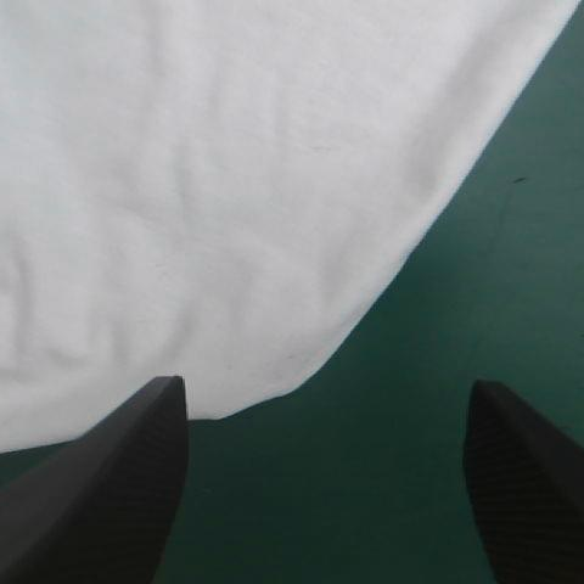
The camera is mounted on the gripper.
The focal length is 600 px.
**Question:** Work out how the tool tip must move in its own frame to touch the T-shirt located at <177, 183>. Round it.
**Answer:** It's 5 cm to the left, 3 cm up and 9 cm forward.

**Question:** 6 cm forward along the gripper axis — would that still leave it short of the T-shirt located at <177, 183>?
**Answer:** Yep

